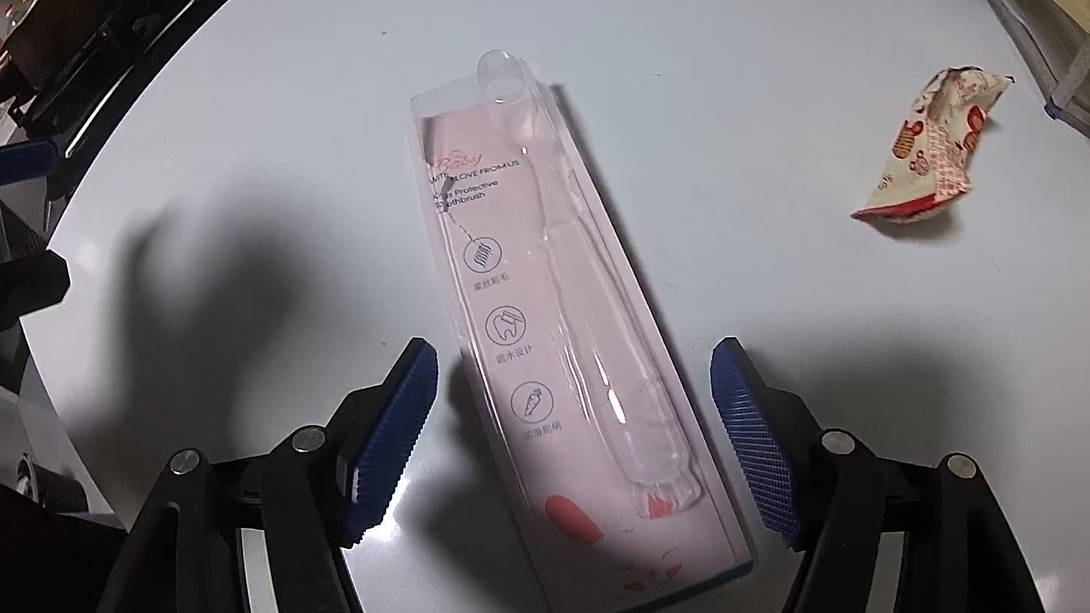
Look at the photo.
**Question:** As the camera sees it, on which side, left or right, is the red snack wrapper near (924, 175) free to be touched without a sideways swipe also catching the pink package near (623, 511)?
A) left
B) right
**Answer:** B

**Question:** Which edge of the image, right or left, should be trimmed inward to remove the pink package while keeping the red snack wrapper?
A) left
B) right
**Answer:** A

